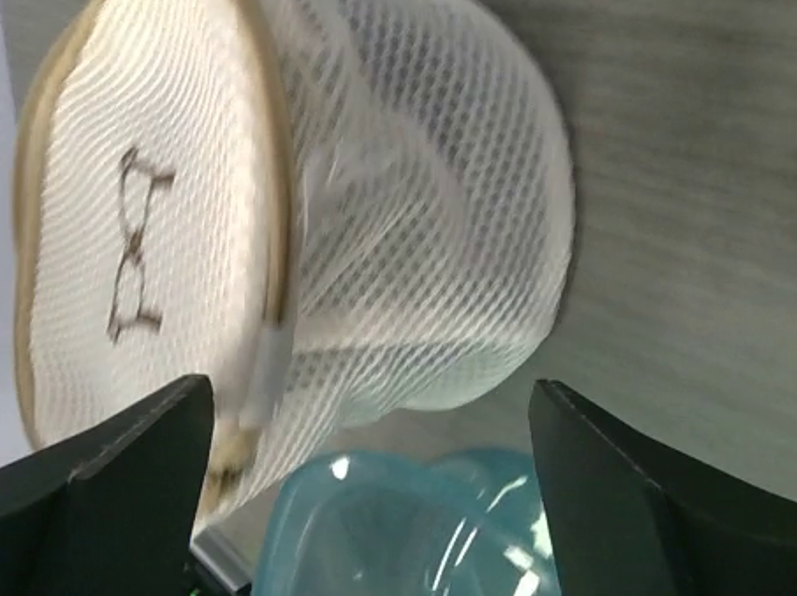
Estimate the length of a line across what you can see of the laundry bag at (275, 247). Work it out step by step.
Physical size ≈ 19.4 cm
Edges: (15, 204), (560, 295)
Size in the image = sqrt((560 - 15)^2 + (295 - 204)^2) = 553 px
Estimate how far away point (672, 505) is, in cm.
7.9
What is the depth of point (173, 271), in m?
0.178
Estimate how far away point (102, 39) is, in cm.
19.9
